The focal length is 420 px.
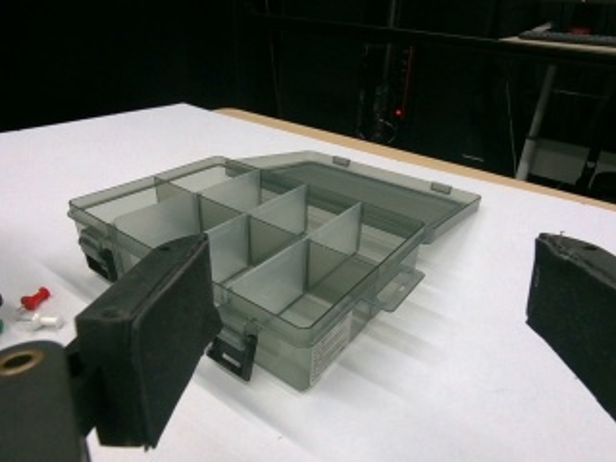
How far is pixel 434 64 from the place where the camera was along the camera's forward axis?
1.811m

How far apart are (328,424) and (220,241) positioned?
0.411 feet

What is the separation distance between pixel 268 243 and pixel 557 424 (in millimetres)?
183

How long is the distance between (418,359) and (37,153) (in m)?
0.465

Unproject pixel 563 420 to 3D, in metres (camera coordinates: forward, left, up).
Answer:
(0.188, -0.120, -0.089)

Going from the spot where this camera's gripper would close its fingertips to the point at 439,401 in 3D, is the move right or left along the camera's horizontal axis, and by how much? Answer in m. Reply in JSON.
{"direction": "right", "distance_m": 0.047}

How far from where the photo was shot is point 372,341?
0.765 ft

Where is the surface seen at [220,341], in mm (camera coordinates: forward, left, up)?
(207, 42, -54)

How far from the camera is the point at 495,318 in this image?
0.250 metres

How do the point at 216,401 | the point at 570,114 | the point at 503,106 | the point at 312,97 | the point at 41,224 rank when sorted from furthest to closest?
the point at 312,97 → the point at 503,106 → the point at 570,114 → the point at 41,224 → the point at 216,401

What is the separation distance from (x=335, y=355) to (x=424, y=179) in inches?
11.02

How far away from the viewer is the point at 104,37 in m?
1.060

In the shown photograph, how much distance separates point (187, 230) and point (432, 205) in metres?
0.214

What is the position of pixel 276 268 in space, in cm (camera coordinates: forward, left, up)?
(23.2, 1.7, -2.1)

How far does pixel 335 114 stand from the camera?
199.7 cm

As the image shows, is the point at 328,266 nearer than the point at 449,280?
Yes

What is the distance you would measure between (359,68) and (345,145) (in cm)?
143.9

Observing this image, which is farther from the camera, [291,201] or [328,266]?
[291,201]

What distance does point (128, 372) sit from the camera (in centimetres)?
6.4

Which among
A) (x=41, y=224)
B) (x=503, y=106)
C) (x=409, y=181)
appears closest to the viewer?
(x=41, y=224)

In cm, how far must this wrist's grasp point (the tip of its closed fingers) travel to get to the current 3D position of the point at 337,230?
16.6

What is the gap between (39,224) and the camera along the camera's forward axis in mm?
339

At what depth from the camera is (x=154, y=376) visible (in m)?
0.069

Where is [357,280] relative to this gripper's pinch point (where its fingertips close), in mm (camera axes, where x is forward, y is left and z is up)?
(123, -11, -21)

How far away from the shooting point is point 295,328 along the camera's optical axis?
0.181 meters

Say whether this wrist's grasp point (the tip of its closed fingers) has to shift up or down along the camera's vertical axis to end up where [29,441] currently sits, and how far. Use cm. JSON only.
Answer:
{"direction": "down", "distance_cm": 1.6}

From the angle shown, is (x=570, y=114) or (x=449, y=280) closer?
(x=449, y=280)
